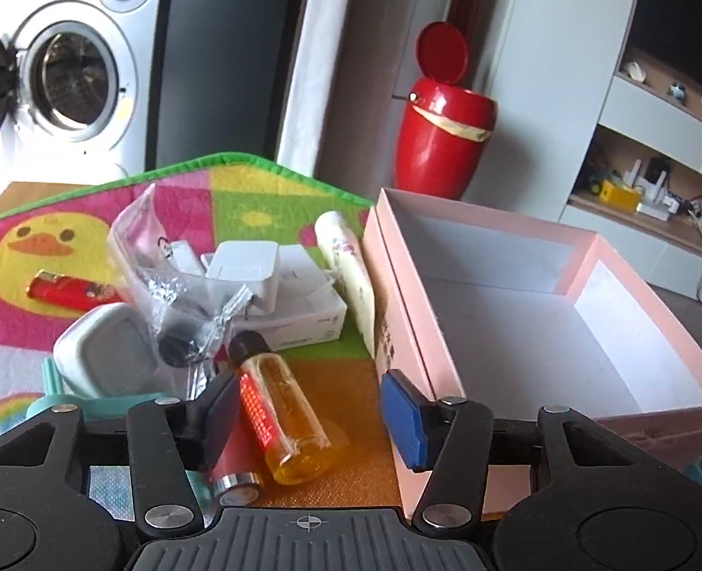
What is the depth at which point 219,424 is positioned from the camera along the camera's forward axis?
10.0cm

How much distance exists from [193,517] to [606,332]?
1.163 ft

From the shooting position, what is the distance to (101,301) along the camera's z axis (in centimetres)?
23.7

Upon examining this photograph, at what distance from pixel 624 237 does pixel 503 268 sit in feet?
5.602

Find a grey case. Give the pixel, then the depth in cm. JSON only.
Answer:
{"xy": [105, 357], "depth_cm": 18.2}

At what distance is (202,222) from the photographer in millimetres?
351

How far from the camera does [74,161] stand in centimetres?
122.3

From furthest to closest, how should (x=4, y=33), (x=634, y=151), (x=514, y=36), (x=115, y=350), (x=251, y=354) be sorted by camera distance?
(x=634, y=151)
(x=514, y=36)
(x=4, y=33)
(x=251, y=354)
(x=115, y=350)

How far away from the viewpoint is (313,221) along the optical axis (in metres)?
0.388

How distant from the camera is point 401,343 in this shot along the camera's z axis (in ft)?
0.755

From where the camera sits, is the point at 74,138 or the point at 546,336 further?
the point at 74,138

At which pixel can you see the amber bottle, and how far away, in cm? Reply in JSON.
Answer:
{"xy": [284, 420], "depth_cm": 19.0}

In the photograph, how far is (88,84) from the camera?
1172 mm

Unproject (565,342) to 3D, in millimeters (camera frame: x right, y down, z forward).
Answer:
(164, 44, 331)

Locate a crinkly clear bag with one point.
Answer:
(180, 304)

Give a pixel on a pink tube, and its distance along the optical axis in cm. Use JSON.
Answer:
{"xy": [234, 471], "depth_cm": 17.1}

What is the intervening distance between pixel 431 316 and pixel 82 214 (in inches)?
10.63

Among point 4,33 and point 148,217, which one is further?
point 4,33

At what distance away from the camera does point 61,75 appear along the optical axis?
1.168 metres

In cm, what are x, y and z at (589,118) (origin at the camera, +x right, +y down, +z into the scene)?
(87.5, -58.7, 147.2)

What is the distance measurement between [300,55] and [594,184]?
4.460ft
